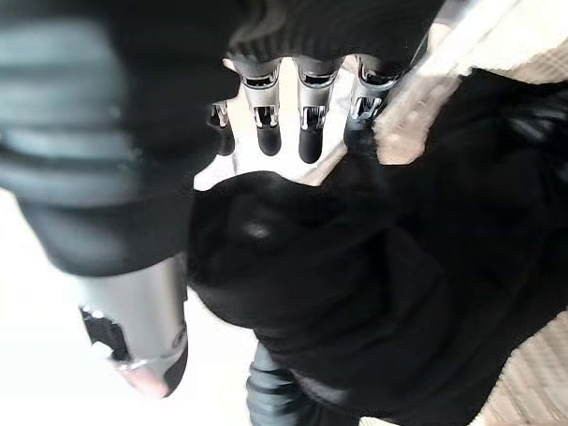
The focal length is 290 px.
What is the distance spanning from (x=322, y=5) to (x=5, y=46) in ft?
0.195

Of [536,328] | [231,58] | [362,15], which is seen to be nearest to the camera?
[362,15]

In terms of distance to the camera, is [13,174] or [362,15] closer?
[13,174]

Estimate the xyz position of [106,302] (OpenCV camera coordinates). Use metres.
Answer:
(-0.041, 0.021, 0.066)

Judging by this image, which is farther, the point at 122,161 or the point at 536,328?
the point at 536,328

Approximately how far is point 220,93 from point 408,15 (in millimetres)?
52

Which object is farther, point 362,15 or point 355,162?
point 355,162

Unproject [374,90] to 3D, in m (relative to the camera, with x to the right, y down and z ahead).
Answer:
(0.036, -0.049, 0.123)

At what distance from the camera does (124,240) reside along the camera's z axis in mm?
59

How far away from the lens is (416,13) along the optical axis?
0.248ft

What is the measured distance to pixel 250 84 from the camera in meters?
0.132

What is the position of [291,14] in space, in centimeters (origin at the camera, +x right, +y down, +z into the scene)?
(0.2, -4.3, 6.7)

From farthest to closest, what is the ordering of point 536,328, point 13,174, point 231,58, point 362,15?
point 536,328 > point 231,58 > point 362,15 > point 13,174

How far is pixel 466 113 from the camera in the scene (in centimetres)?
21.6

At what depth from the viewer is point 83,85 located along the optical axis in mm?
42

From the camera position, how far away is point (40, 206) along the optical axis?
0.053 m

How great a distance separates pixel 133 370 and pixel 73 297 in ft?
0.100

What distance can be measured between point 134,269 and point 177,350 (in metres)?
0.038

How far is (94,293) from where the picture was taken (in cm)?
6.4

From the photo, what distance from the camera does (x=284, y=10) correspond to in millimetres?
66

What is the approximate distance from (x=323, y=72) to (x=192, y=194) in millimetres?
90

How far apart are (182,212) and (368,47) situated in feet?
0.217

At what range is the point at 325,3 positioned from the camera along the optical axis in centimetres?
6.8
